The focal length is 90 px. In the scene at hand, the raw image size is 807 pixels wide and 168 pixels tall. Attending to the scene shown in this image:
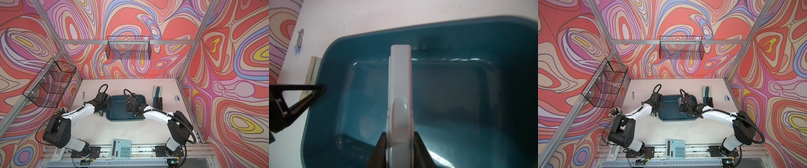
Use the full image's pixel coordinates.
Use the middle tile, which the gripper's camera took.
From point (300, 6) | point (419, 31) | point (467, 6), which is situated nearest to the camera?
point (419, 31)

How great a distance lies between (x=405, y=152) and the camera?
0.079 m

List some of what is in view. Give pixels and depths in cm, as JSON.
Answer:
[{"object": "grey pruning pliers", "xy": [400, 80], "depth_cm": 8.9}]

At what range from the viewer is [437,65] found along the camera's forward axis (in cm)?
19.1

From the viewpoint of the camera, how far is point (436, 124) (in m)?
0.176

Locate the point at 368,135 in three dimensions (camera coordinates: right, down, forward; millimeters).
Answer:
(-70, 109, 212)

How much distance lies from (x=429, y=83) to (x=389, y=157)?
14.4 cm

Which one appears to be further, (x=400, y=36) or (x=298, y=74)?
(x=298, y=74)

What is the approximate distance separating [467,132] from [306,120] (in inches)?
11.80

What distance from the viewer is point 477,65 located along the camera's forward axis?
169 mm

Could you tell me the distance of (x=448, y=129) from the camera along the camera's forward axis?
16.9 cm

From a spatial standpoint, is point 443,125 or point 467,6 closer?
point 443,125

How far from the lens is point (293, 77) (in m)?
0.348

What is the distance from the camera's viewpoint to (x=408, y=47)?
0.095 meters

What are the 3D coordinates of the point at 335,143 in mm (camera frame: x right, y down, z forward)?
(-150, 130, 221)

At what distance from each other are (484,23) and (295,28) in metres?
0.669

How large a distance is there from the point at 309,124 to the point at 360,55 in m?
0.168

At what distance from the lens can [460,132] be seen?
16.3 cm
